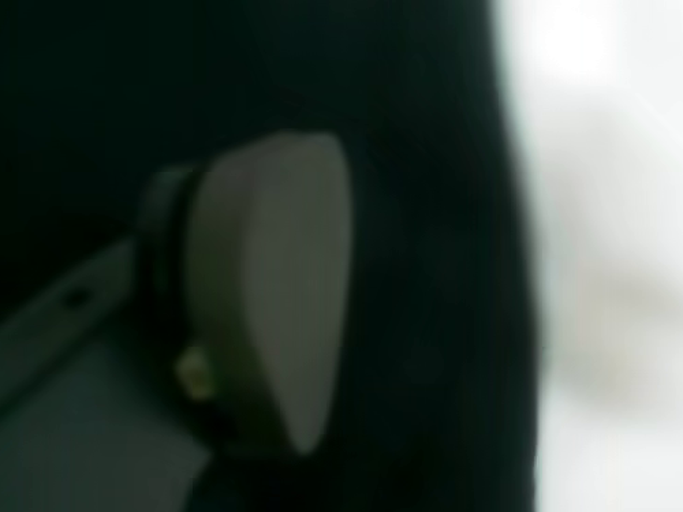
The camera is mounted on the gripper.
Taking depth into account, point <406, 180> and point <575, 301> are six centimetres apart.
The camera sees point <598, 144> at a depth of twenty centimetres.
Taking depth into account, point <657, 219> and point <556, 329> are four centimetres apart.
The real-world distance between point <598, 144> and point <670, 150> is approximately two centimetres.
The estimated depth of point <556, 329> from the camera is twenty centimetres.
